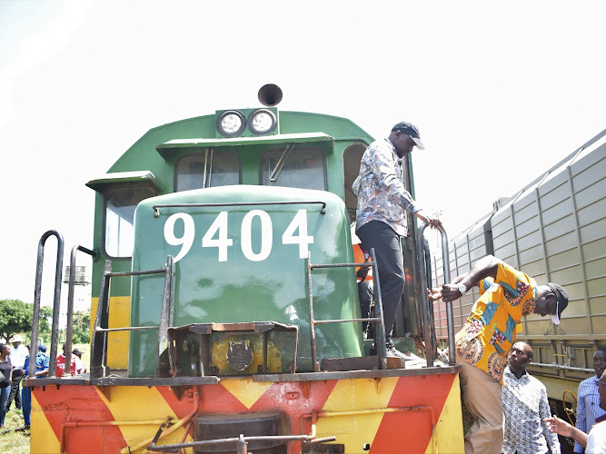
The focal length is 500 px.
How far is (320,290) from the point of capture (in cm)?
326

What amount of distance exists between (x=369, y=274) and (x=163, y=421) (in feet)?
8.34

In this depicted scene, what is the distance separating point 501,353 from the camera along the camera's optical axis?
3.20 metres

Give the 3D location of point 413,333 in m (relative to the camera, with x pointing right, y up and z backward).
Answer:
(0.86, -0.83, -3.92)

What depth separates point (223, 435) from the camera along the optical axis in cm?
271

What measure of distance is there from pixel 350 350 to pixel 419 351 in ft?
3.87

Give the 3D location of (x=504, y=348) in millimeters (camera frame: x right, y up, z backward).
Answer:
(1297, -780, -3230)

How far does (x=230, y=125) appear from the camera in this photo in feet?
14.6

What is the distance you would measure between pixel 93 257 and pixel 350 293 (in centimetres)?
230

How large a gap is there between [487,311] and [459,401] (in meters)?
0.66

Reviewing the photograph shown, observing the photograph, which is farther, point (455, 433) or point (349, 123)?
point (349, 123)

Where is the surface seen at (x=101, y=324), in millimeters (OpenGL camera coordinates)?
(-1171, -567, -2934)

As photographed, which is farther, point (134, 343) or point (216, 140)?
point (216, 140)

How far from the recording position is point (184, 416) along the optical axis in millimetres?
2773

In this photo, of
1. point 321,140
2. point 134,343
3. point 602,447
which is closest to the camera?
point 602,447

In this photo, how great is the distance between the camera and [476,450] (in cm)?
301

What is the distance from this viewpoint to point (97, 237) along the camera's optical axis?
4378mm

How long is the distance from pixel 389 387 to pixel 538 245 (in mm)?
4535

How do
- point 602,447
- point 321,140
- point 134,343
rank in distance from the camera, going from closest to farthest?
1. point 602,447
2. point 134,343
3. point 321,140

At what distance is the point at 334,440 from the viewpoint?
2720 millimetres

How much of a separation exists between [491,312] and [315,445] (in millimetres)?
1405

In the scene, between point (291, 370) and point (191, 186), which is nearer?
point (291, 370)

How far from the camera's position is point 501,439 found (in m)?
3.04
